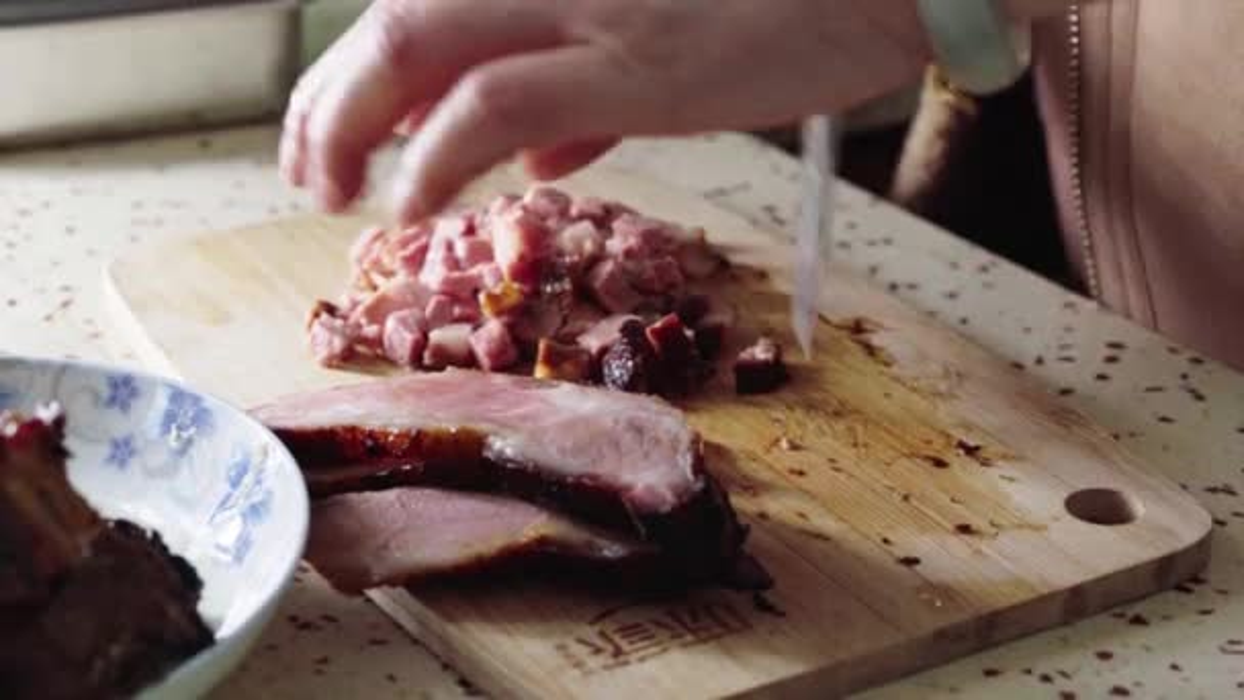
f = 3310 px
Query: Camera-to-pink meat slice at column 524, row 426 range?
Result: 36.1 in
Query: What's the depth of the slice of roast pork at column 522, row 451 in this frame?
Result: 35.6 in
Query: Please tell me the depth of the spot at pixel column 140, row 295 as seen from the camera.
Result: 42.5 in
Query: Tell me how far into the scene the knife sits, measured from the camera.
Result: 37.7 in
Query: From the camera, how far is the hole in cutting board?
Result: 37.7 in
Query: depth check: the spot at pixel column 528, row 520 vs the pile of diced pork at column 535, row 293, which is farther
Result: The pile of diced pork at column 535, row 293
Query: Compare the spot at pixel column 571, row 320 with the spot at pixel column 352, row 72: which one is closer to the camera?
Result: The spot at pixel column 352, row 72
